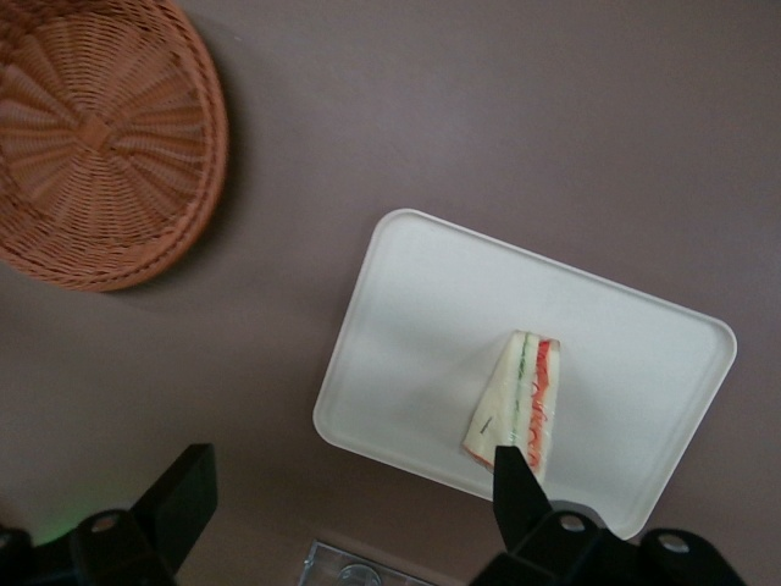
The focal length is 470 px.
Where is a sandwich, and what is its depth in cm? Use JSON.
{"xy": [519, 401], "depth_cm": 44.7}
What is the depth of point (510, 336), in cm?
47.4
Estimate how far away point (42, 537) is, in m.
0.57
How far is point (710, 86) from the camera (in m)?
0.41
